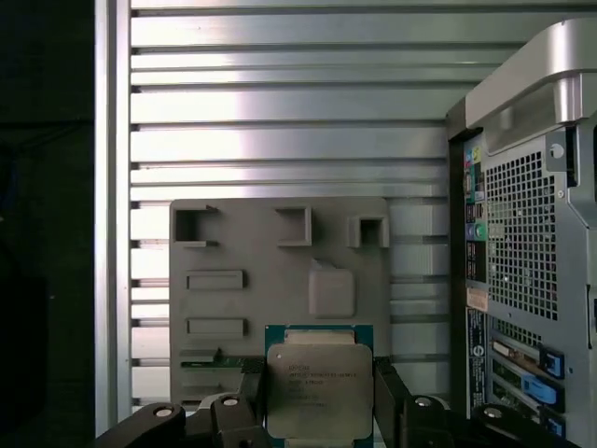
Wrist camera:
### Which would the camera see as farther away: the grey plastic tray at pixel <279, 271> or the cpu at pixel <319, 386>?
The grey plastic tray.

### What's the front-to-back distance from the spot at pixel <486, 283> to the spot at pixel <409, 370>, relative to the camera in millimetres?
About 55 mm.

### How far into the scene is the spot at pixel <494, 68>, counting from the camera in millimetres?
About 376 mm.

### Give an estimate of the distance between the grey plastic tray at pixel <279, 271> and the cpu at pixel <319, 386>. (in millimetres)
About 221 mm.

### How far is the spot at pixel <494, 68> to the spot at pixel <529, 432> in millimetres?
About 381 mm.

